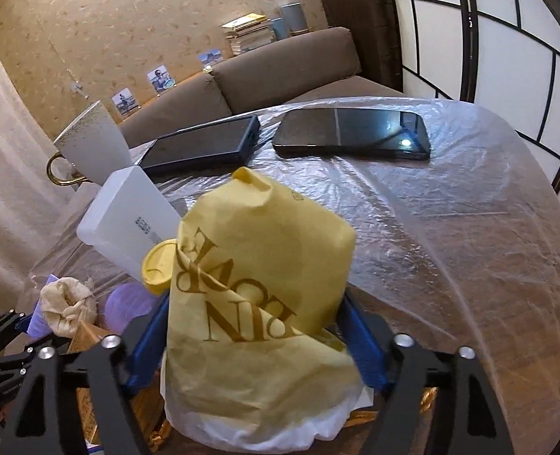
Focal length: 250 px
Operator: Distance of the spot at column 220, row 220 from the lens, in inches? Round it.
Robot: 3 in.
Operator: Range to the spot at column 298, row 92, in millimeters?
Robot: 1281 mm.
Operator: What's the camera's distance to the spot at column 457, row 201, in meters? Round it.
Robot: 0.14 m.
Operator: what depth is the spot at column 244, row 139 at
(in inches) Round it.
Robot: 9 in.
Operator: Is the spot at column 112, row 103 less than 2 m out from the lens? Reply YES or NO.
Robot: YES.
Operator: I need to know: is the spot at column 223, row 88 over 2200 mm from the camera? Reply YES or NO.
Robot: NO.
